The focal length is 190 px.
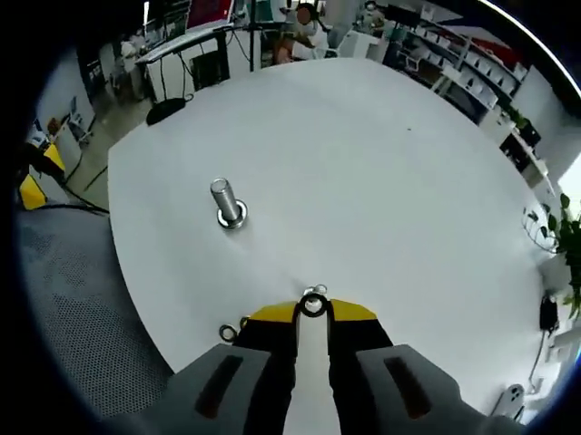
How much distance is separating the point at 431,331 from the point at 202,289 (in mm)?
279

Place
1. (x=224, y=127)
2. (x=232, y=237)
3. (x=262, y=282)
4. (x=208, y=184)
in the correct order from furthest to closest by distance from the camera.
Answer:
(x=224, y=127) → (x=208, y=184) → (x=232, y=237) → (x=262, y=282)

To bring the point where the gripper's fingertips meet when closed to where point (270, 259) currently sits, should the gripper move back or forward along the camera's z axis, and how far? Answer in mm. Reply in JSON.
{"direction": "forward", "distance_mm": 76}

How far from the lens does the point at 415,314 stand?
7.16 inches

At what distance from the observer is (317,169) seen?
27.1 cm

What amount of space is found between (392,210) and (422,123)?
35.3 cm

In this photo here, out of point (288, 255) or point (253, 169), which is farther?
point (253, 169)

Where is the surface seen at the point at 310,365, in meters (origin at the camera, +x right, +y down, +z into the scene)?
(0.007, 0.149, 0.151)

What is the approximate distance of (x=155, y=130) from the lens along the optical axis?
1.008 feet

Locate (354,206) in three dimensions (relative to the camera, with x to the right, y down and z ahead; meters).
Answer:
(0.067, -0.015, 0.247)

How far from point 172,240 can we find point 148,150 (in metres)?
0.23

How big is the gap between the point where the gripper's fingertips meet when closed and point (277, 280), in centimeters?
7.7

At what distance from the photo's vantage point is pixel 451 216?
0.855ft

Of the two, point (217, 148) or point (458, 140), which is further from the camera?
point (458, 140)

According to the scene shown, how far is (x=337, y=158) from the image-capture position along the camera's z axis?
0.29m

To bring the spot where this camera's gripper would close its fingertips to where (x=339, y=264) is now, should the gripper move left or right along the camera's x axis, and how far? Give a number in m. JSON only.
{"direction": "right", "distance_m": 0.029}

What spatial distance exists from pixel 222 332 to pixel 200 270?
7.3cm

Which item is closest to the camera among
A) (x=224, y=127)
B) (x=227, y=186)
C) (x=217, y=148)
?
(x=227, y=186)

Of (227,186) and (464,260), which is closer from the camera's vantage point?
(227,186)

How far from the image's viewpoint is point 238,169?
0.26 meters

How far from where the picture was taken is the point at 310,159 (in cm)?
28.2

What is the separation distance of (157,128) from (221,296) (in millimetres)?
407

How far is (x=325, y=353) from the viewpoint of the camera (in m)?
0.16

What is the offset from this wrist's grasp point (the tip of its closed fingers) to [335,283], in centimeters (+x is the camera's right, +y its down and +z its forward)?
(2.3, 1.5, 6.9)

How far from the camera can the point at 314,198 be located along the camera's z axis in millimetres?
247

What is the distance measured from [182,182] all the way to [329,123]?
278 millimetres

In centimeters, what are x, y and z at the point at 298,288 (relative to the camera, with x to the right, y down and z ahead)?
(-0.6, 7.4, 19.1)
